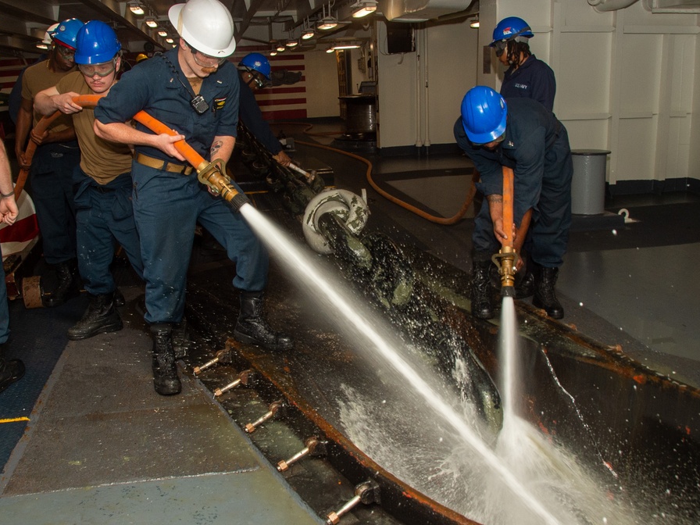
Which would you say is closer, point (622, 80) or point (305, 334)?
point (305, 334)

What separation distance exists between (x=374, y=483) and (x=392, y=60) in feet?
33.3

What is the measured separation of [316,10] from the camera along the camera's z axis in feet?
34.0

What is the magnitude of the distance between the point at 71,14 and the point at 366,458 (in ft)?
40.2

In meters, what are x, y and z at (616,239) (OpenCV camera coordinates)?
(2.43, -0.21, 5.52)

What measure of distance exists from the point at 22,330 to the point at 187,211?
1765mm

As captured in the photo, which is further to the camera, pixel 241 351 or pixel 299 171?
pixel 299 171

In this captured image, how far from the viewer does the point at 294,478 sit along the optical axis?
229cm

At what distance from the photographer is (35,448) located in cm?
254

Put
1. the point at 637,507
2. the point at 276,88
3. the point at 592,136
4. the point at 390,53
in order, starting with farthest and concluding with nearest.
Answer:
the point at 276,88
the point at 390,53
the point at 592,136
the point at 637,507

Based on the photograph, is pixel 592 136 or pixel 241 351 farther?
pixel 592 136

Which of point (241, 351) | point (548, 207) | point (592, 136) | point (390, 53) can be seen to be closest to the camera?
point (241, 351)

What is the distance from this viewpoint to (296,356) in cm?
324

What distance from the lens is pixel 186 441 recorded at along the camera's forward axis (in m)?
2.58

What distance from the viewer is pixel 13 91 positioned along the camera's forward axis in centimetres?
422

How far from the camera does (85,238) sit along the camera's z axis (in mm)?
3534

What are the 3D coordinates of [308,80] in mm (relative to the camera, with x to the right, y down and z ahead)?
(-1552, -6902, 22788)

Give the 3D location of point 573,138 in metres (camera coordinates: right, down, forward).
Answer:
(2.58, -1.43, 6.98)

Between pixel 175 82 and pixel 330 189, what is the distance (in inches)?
60.1

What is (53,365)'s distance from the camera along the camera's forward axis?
3.38 metres

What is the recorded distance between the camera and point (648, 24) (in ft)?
22.8

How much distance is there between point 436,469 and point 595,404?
74 centimetres

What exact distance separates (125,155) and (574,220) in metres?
4.24
